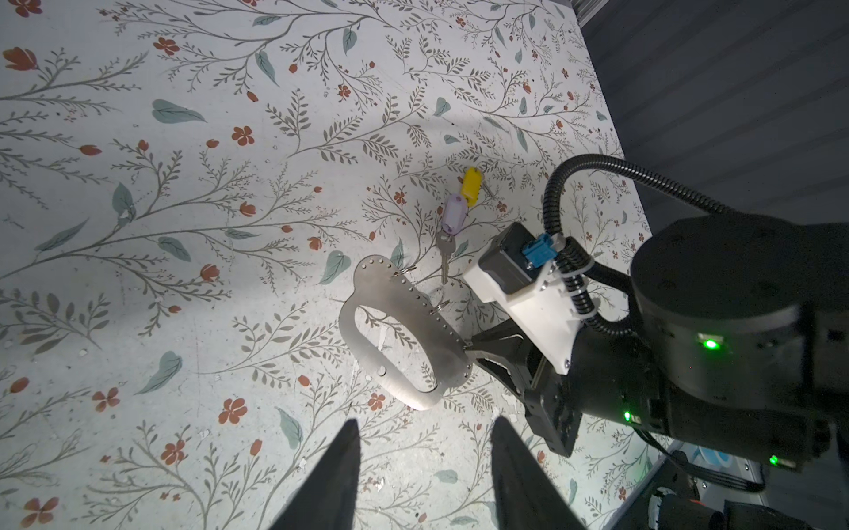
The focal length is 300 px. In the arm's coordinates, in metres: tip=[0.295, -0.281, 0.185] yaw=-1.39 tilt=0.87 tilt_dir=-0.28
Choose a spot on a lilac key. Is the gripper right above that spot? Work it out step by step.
Lilac key: pixel (455, 210)
Spot straight below the gripper: (325, 387)
Error right in the image: about 0.123 m
Error up in the image: about 0.168 m
Image right, in the arm's axes = (cos(yaw), sin(yaw)) = (cos(-1.39), sin(-1.39)) = (0.180, -0.984)
Image up, in the arm's axes = (-sin(yaw), cos(yaw)) = (0.984, 0.180)
Move = error right * image right + error up * image up = 0.123 * (0.180, -0.984) + 0.168 * (0.984, 0.180) = (0.187, -0.091) m
Target = tip + move = (0.295, -0.281) + (0.187, -0.091) = (0.482, -0.372) m
Length of the move = sqrt(0.187^2 + (-0.091)^2) = 0.208 m
Lined up (within 0.02 m)? 0.208 >= 0.02, so no
